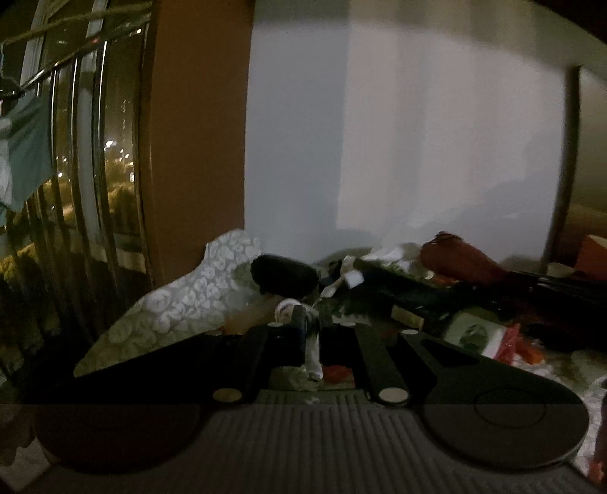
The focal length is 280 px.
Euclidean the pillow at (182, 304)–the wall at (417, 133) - 35.8 cm
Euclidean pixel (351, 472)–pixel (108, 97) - 44.1 cm
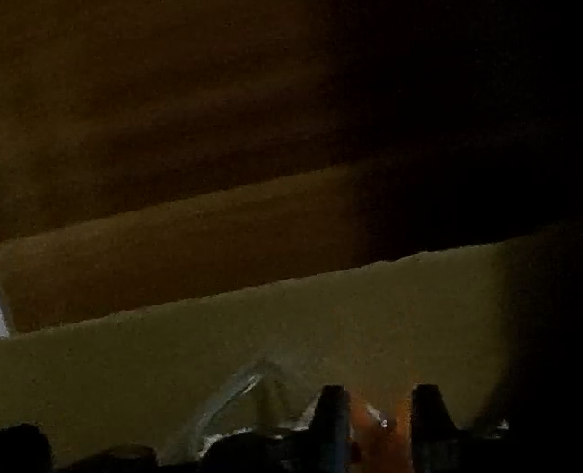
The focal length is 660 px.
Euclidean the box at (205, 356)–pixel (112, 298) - 8.4 cm
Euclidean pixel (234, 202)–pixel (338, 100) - 6.3 cm
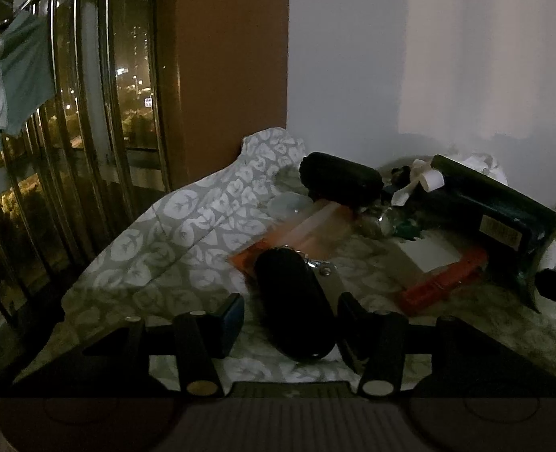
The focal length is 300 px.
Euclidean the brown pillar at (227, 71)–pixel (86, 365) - 23.4 cm
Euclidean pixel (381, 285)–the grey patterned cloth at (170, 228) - 14.6 cm
